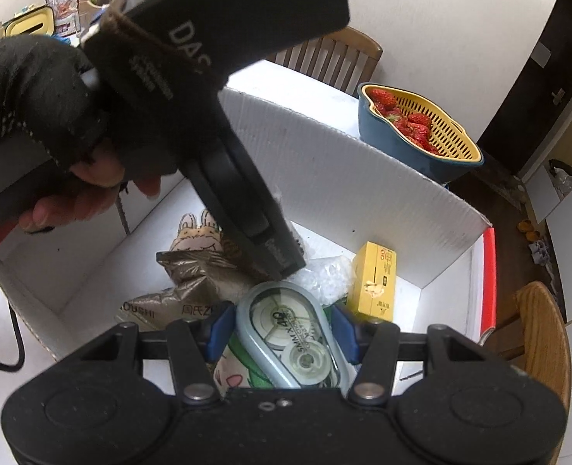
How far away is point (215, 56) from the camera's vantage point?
62 millimetres

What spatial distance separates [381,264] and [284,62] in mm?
1136

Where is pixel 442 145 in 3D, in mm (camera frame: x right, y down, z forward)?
(248, -139, 395)

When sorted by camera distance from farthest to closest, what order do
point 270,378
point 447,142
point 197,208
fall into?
1. point 447,142
2. point 197,208
3. point 270,378

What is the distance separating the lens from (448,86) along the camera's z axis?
916 mm

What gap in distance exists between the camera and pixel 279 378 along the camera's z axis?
131mm

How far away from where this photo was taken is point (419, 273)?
25.3cm

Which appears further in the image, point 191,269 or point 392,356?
point 191,269

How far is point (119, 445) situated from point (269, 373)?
10.9cm

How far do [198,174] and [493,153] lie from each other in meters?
3.068

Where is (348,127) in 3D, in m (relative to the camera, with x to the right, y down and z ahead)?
(0.098, -0.166, 0.425)

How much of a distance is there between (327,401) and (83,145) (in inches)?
3.59

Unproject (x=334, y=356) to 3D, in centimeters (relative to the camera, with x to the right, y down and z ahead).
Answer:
(2.5, 6.4, 13.8)

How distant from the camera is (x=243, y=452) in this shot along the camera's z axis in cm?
3.9

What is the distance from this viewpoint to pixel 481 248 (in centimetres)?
18.4

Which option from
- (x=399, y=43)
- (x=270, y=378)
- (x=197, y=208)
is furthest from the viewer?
(x=399, y=43)

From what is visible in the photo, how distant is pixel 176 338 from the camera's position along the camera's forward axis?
0.081 m

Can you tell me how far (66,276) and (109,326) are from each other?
0.052 meters

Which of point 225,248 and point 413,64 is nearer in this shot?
point 225,248

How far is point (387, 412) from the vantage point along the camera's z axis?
1.95 inches

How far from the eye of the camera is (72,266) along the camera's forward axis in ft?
0.573

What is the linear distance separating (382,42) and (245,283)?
3.758 ft

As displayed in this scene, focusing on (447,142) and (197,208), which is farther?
(447,142)
